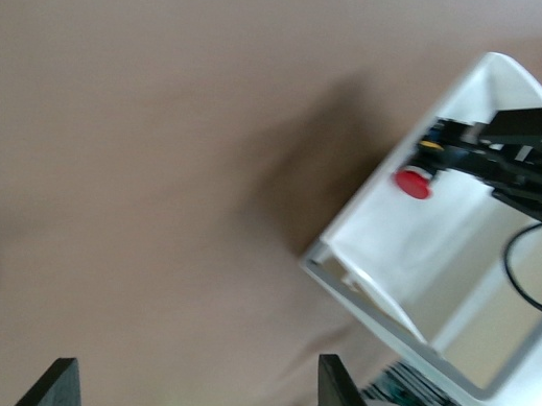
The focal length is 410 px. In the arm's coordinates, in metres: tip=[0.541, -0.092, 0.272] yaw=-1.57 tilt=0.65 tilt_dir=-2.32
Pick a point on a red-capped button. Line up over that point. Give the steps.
Red-capped button: pixel (417, 186)
Going straight down, the gripper lands at: (69, 153)
Error right in the image ~ 0.285 m
Error up in the image ~ -0.037 m
Image right, in the arm's axes = (cos(yaw), sin(yaw)) = (cos(-1.57), sin(-1.57)) = (0.001, -1.000)
Image up, in the arm's axes = (-sin(yaw), cos(yaw)) = (1.000, 0.001)
Move = error right * image right + error up * image up = 0.285 * (0.001, -1.000) + (-0.037) * (1.000, 0.001) = (-0.037, -0.285) m
Goal = tip + move = (0.541, -0.092) + (-0.037, -0.285) = (0.504, -0.377) m
Distance to move = sqrt((-0.037)**2 + (-0.285)**2) = 0.287 m
Lined up already (within 0.02 m)? 0.287 >= 0.02, so no
